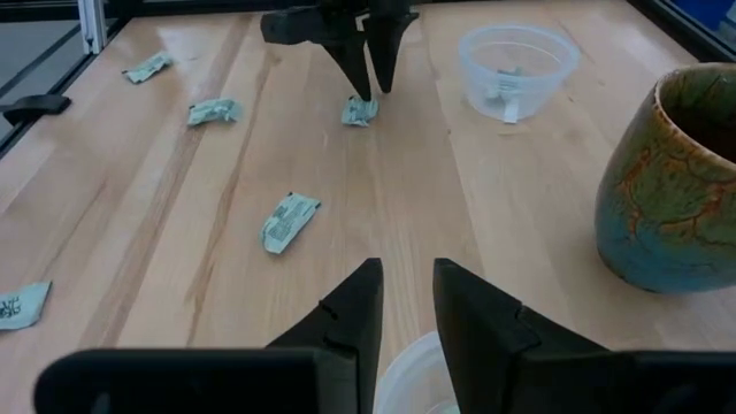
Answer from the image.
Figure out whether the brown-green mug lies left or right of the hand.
right
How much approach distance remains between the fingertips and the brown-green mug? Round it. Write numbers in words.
seven centimetres
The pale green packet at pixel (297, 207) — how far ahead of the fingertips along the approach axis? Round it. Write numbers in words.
seventeen centimetres
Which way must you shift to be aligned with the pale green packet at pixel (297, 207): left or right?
left
